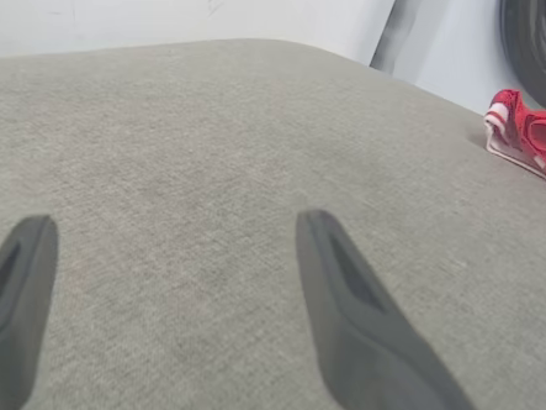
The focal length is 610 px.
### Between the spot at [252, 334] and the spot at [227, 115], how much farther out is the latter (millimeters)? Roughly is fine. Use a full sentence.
How much farther the spot at [227, 115] is than the spot at [252, 334] from the camera: 164 mm.

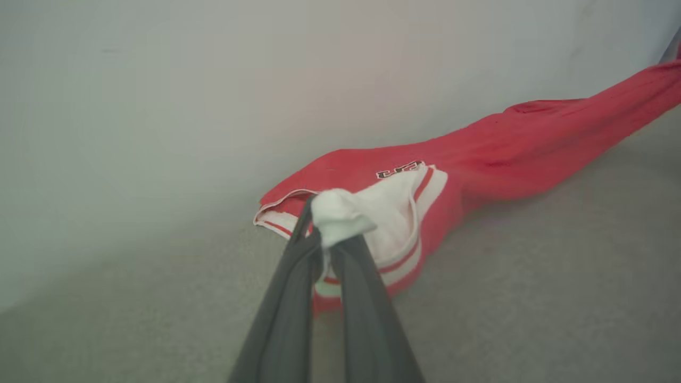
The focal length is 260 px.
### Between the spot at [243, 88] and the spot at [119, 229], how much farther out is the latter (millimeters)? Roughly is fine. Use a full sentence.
How much farther the spot at [119, 229] is than the spot at [243, 88] from the camera: 64 mm.

